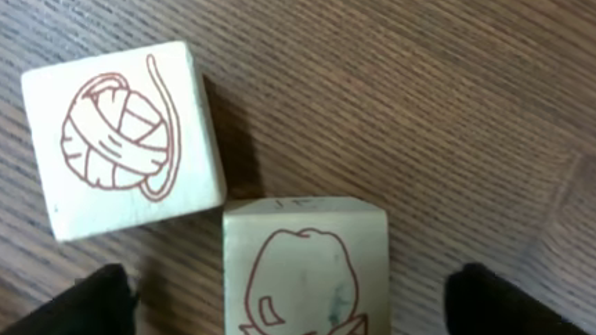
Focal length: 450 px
[INFO] lateral correction for the plain pale cube at 116,105: left
[INFO] the red drawing at 122,137 horizontal side vs hand: left
[INFO] the plain pale cube at 116,105 distance to camera: 3.1 inches
